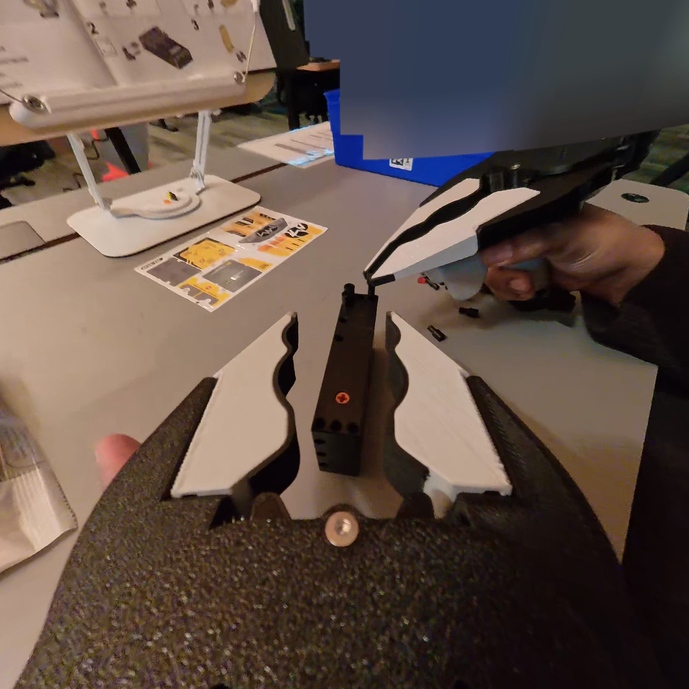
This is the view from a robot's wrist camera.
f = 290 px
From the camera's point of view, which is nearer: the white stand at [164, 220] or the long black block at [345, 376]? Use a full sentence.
Of the white stand at [164, 220] and the long black block at [345, 376], the one in front from the camera's view is the long black block.
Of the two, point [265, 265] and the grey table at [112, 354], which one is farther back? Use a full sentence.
Between point [265, 265] and the grey table at [112, 354], the object deeper in the scene is point [265, 265].
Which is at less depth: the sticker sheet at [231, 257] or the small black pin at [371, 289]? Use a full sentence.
Between the sticker sheet at [231, 257] and the small black pin at [371, 289], the one that comes first in depth is the small black pin.
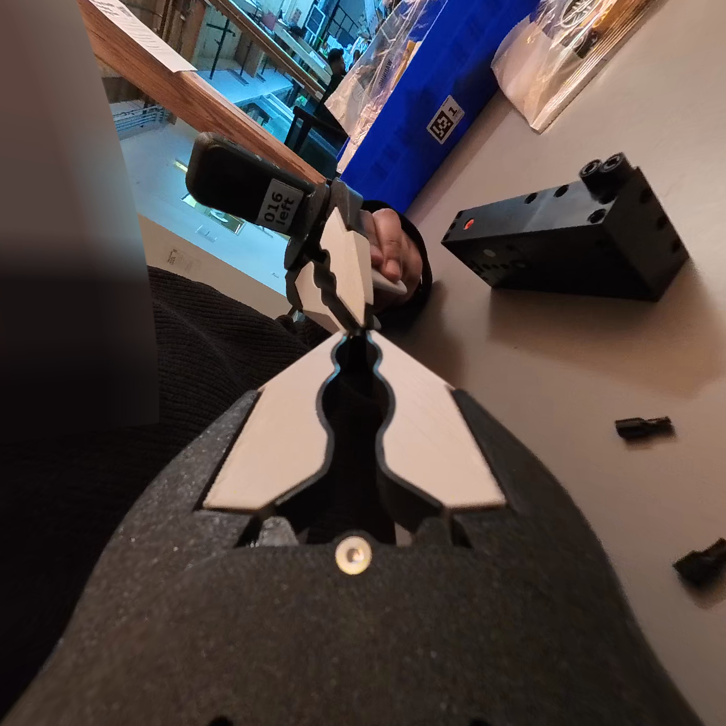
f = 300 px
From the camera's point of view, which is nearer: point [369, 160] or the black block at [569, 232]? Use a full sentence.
Of point [369, 160] and the black block at [569, 232], the one in front from the camera's view is the black block at [569, 232].
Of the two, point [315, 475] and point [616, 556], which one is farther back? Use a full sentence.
Between point [315, 475] and point [616, 556], the object deeper in the scene is point [616, 556].
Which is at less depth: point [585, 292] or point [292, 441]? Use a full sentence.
Between point [585, 292] and point [292, 441], the one that comes first in depth is point [292, 441].
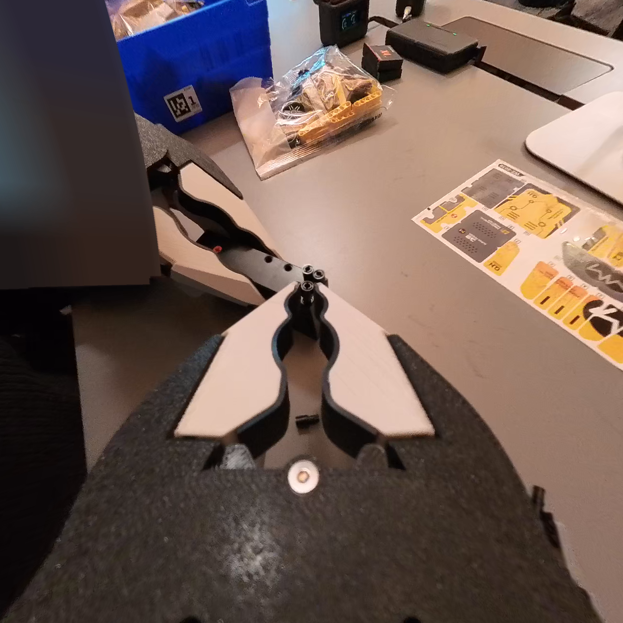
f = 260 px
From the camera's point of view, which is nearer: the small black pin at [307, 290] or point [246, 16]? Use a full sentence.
Of the small black pin at [307, 290] and point [246, 16], the one in front from the camera's view is the small black pin at [307, 290].
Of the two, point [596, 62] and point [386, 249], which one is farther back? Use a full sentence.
Between point [596, 62] and point [386, 249], the object deeper in the scene is point [596, 62].
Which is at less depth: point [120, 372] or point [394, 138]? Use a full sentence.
Between point [120, 372] and point [394, 138], the one that comes first in depth is point [120, 372].
